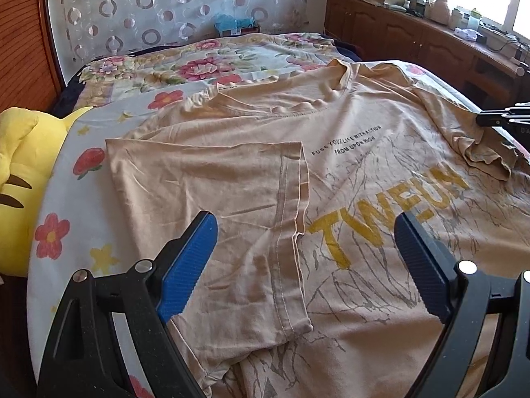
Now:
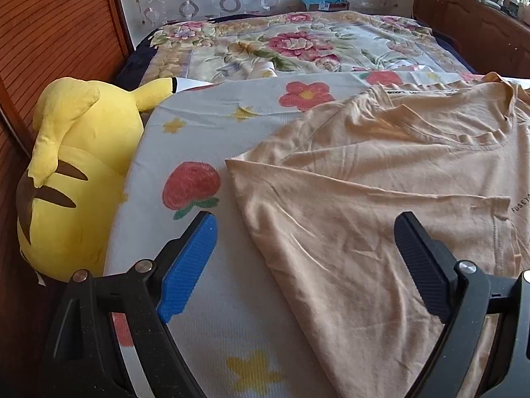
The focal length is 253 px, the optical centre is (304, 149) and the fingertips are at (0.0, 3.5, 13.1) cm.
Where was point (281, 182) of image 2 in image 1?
[131, 147]
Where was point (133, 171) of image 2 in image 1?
[57, 161]
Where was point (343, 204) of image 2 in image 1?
[165, 156]
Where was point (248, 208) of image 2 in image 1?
[112, 163]
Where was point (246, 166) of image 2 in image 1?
[115, 141]
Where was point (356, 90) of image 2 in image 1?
[198, 90]
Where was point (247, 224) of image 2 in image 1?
[111, 172]
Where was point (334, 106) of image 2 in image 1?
[177, 102]
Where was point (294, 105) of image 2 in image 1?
[156, 107]
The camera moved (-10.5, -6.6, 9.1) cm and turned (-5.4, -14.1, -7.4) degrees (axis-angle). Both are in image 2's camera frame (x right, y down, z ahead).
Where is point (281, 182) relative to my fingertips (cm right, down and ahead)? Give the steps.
In image 1: (131, 147)
Lens distortion: too large to triangulate
Depth ≈ 16.7 cm
Right of the camera = (x - centre x) · depth / focal length = (281 - 304) · 16.7 / 253 = -1.5 cm
Down from the camera = (y - centre y) · depth / focal length = (182 - 149) · 16.7 / 253 = 2.2 cm
From the fingertips = (right, down, depth) - fingertips = (-1.5, 2.2, 16.7) - (0.0, 3.5, 13.1) = (-1.5, -1.3, 3.6) cm
Between the fingers? no
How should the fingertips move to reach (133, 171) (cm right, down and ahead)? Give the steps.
In image 1: (57, 161)
Lens distortion: too large to triangulate
Depth ≈ 18.1 cm
Right of the camera ≈ -14.9 cm
Down from the camera ≈ 1.9 cm
From the fingertips = (right, down, depth) - fingertips = (-14.9, 1.9, 18.1) - (0.0, 3.5, 13.1) = (-14.9, -1.6, 5.0) cm
Between the fingers? no
